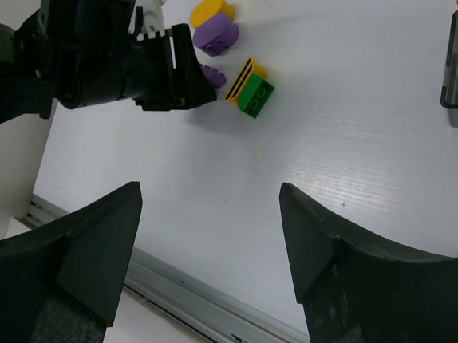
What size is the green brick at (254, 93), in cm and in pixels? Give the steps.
Physical size: about 4.6 cm
Edge pixels: (243, 112), (264, 79)
Size in the image = sqrt((264 - 243)^2 + (112 - 79)^2) = 39 px
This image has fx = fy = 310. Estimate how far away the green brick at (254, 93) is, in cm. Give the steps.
Depth = focal length * physical size / size in the image = 310 * 4.6 / 39 = 36.6 cm
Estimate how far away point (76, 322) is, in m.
0.085
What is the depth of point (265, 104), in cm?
39.8
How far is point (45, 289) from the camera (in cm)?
6.9
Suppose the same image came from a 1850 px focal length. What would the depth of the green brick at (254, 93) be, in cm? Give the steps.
Depth = focal length * physical size / size in the image = 1850 * 4.6 / 39 = 218.2 cm
